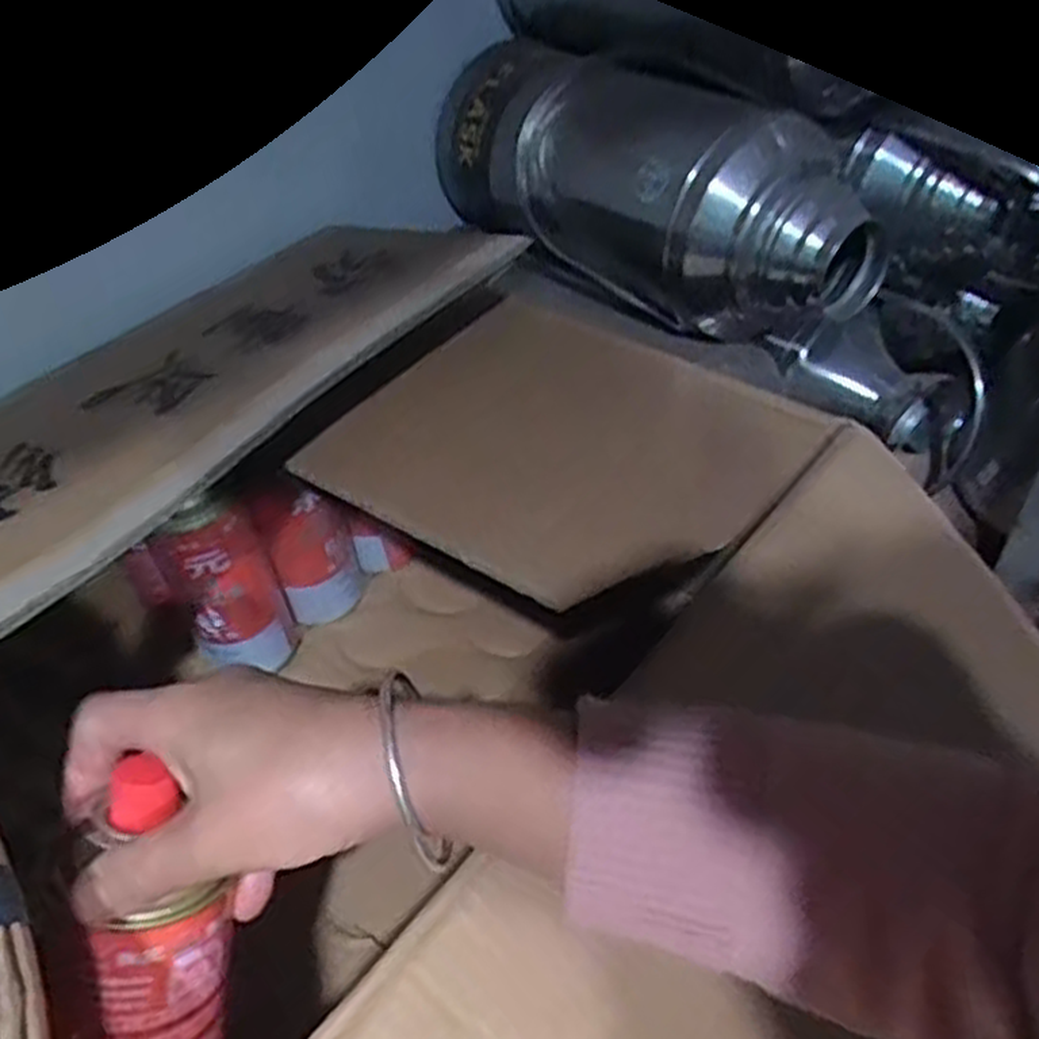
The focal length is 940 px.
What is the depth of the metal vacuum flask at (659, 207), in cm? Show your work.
Edge pixels: (434, 138), (886, 265)
True span ~ 34.9 cm
Apparent span = sqrt((886 - 434)**2 + (265 - 138)**2) = 470 px
Distance from the camera = focal length * true span / apparent span = 940 * 34.9 / 470 = 69.8 cm
